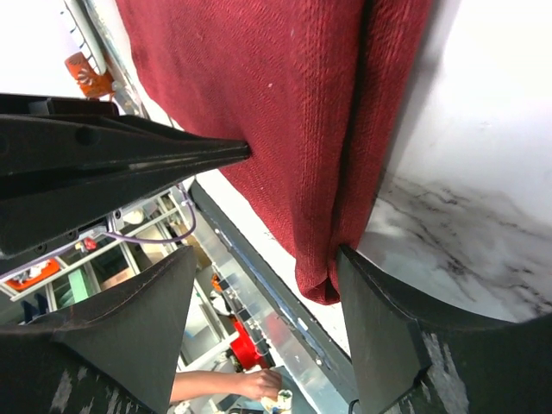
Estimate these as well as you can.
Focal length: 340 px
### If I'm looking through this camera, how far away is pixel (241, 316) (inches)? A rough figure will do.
34 in.

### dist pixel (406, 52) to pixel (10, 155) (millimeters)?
135 mm.

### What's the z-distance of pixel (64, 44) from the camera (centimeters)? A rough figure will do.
66 cm.

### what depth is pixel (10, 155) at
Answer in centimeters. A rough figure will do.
12 cm.

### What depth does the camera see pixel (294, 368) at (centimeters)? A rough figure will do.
65 cm.

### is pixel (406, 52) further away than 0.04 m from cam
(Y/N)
Y.

